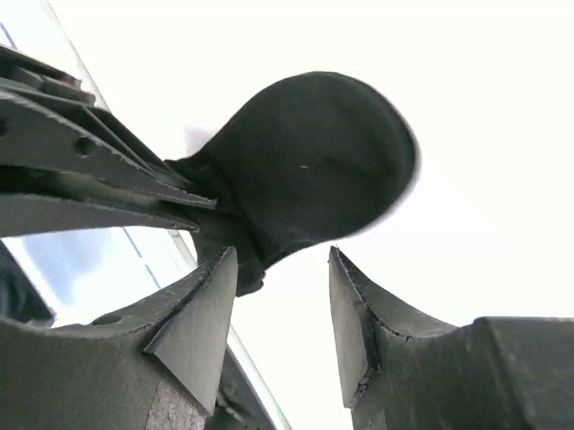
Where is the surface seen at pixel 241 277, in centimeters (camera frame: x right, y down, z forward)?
(-3.0, 3.6, 20.1)

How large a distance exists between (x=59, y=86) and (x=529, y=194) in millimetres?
192

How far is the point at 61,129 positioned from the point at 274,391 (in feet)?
0.869

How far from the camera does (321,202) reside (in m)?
0.166

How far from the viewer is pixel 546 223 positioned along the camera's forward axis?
5.00 inches

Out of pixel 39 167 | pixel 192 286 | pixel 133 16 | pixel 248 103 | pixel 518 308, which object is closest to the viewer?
pixel 192 286

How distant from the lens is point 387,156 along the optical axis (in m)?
0.135

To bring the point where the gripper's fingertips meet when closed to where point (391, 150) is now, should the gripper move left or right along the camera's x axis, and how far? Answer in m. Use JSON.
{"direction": "right", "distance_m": 0.042}

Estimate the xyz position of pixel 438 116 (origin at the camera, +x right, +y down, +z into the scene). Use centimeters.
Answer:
(5.4, -3.6, 13.3)

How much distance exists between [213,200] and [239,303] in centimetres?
10.6

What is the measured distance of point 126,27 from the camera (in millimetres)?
212

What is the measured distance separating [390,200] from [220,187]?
102mm

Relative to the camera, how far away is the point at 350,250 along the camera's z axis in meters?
0.186

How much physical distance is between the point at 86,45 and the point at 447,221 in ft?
0.852

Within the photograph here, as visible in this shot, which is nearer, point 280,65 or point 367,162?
point 367,162

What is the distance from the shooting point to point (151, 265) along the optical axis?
331mm

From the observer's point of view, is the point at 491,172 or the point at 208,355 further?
the point at 491,172

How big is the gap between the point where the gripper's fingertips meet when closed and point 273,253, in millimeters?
56

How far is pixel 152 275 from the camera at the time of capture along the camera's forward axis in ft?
1.101

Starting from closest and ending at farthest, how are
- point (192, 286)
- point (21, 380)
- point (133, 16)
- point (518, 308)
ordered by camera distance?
point (21, 380) → point (192, 286) → point (518, 308) → point (133, 16)

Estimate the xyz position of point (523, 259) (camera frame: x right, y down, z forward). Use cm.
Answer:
(9.0, 1.8, 13.7)

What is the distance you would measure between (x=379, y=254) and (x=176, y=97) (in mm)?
151

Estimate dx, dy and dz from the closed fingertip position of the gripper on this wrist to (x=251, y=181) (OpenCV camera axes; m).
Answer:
(-0.018, -0.036, 0.042)

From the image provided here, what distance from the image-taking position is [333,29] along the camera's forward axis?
0.463 feet

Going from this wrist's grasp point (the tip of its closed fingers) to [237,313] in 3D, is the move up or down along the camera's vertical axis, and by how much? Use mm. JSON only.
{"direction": "down", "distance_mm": 61}

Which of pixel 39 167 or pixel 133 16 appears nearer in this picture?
pixel 39 167

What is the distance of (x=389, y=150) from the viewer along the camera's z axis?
13.3cm
